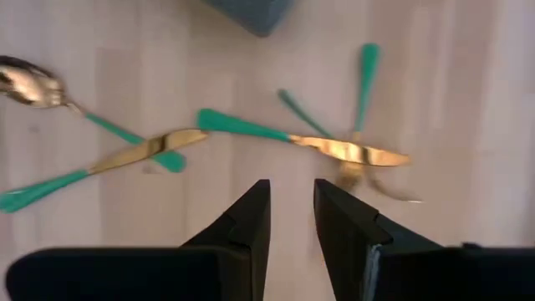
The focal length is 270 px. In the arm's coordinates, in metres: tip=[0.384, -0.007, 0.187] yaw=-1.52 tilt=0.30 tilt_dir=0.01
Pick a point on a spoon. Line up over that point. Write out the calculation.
Spoon: at (30, 84)
Where the gripper would land: (274, 155)
Offset right in the image ≈ -0.244 m
Offset up in the image ≈ 0.071 m
Image right, in the arm's axes = (cos(yaw), sin(yaw)) = (cos(-1.52), sin(-1.52)) = (0.051, -0.999)
Image up, in the arm's axes = (-sin(yaw), cos(yaw)) = (0.999, 0.051)
Move = offset right × image right + offset up × image up = -0.244 × (0.051, -0.999) + 0.071 × (0.999, 0.051) = (0.058, 0.247) m
Goal = tip + move = (0.384, -0.007) + (0.058, 0.247) = (0.442, 0.240) m
Distance to move = √(0.058² + 0.247²) = 0.254 m
Lined up already (within 0.02 m)? 0.254 ≥ 0.02, so no
